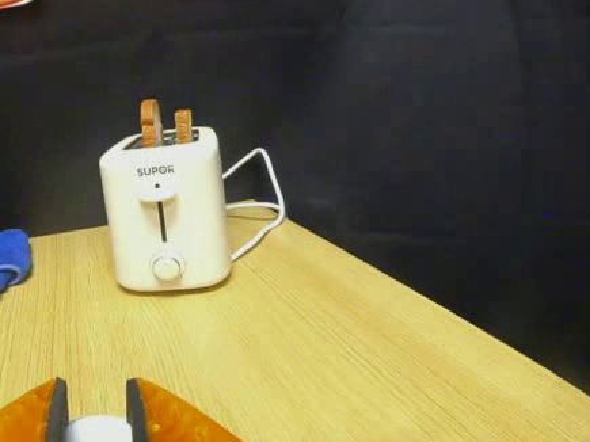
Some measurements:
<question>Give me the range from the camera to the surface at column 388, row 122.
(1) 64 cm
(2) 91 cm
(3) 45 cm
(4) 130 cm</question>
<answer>(1)</answer>
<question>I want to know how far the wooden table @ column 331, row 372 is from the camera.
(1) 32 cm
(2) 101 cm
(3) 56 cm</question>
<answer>(1)</answer>
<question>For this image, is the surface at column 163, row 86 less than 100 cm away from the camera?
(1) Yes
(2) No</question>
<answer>(1)</answer>
